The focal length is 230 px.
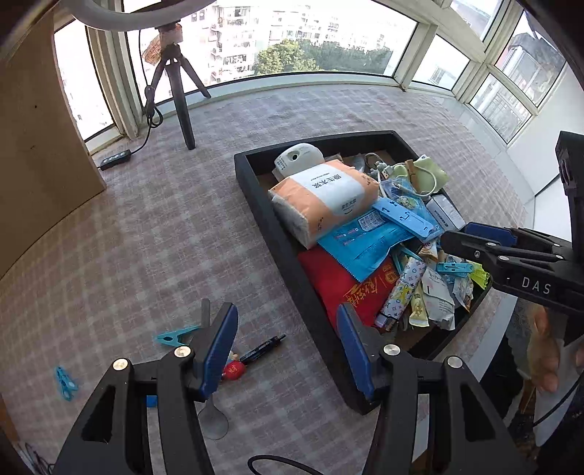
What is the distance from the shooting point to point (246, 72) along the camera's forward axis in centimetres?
50.2

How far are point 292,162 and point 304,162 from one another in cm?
1.6

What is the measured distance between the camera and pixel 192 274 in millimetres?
264

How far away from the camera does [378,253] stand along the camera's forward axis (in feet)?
0.78

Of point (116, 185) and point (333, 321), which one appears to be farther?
point (116, 185)

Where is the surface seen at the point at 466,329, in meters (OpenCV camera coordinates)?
(0.309, 0.146, 0.283)

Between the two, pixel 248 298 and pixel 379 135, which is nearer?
pixel 248 298

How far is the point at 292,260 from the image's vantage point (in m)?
0.24

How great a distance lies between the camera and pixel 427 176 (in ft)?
1.05

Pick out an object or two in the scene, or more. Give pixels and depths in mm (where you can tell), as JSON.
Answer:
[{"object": "small blue clip", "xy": [65, 380]}, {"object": "spoon", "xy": [211, 413], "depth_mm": 199}, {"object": "checked cloth", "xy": [145, 238], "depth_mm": 270}, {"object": "teal clip", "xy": [174, 335], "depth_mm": 223}, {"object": "black pen", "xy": [263, 345], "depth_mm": 239}, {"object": "black tray", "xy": [255, 204], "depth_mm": 279}]

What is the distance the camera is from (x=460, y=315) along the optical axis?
23.9 centimetres

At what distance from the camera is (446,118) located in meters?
0.64

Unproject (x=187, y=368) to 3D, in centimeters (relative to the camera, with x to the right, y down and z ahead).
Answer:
(-3.6, 4.3, 6.5)

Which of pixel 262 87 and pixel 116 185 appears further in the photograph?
pixel 262 87

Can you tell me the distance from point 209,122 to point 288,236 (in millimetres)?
296

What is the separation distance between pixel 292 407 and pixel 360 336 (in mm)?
210

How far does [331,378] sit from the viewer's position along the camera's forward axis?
0.791 ft

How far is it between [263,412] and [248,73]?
2.500ft
